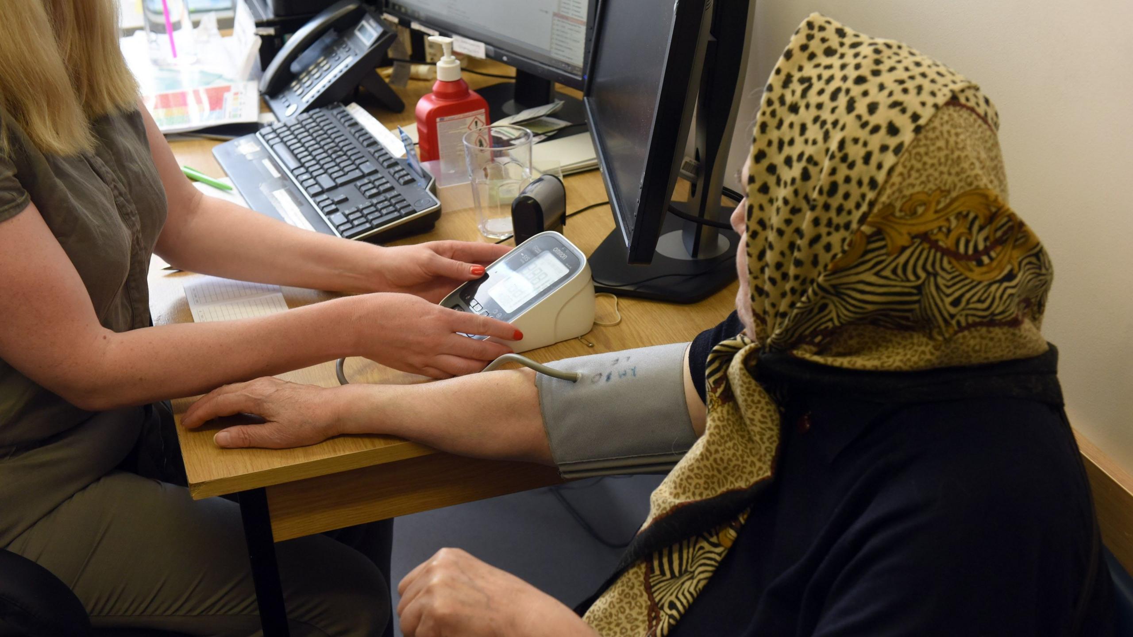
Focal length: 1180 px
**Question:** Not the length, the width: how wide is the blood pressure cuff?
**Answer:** ~0.15 m

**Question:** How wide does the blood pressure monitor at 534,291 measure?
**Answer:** ~0.12 m

